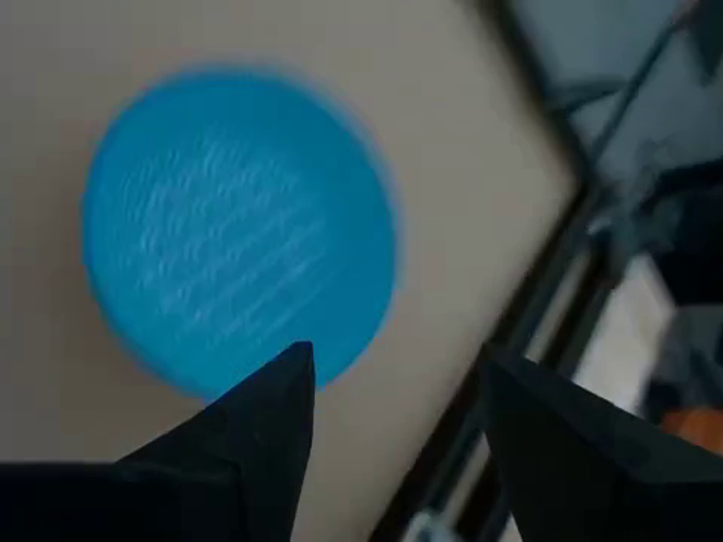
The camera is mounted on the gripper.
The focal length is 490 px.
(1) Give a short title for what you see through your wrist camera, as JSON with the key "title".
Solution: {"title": "Round Blue Dish Below a Dark Gripper"}
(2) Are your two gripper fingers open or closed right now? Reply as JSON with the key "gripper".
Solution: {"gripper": "open"}
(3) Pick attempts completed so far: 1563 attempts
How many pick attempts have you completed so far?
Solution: 1563 attempts
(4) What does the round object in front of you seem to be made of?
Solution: Probably plastic
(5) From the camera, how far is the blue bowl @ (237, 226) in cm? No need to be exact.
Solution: 17
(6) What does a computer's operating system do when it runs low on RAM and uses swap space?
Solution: It moves some data from RAM to the storage drive to free up memory.
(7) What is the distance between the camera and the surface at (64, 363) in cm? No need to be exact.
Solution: 18
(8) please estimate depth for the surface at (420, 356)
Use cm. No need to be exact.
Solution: 28
